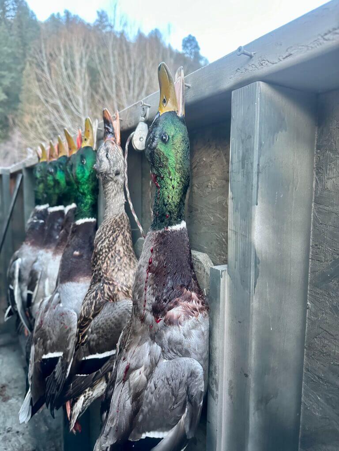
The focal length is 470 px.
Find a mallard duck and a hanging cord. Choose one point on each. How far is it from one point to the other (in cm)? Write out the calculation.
Mallard duck: at (105, 283), depth ≈ 72.8 cm
Hanging cord: at (127, 187), depth ≈ 71.8 cm
Difference in the image plane ≈ 15.1 cm
Depth difference = 72.8 - 71.8 = 1.0 cm
Distance = √(difference in the image plane² + depth difference²) = √(15.1² + 1.0²) = 15.1 cm
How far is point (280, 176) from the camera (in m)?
0.512
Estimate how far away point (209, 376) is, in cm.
56.4
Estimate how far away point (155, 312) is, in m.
0.562
